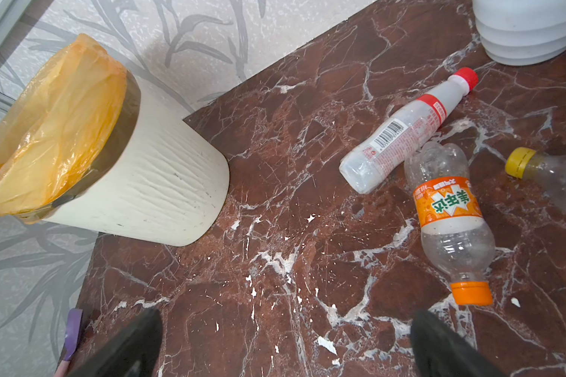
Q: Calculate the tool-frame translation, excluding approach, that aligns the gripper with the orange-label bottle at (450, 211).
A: Shift 16.5 cm right and 5.5 cm down.
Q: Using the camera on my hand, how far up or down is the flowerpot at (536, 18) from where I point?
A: That's 10.6 cm up, gripper frame.
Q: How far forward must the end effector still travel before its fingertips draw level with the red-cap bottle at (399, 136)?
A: It's 24.1 cm.
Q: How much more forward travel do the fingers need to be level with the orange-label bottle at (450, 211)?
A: Around 14.9 cm to go.
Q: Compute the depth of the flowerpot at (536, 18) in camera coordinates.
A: Maybe 25.7 cm.
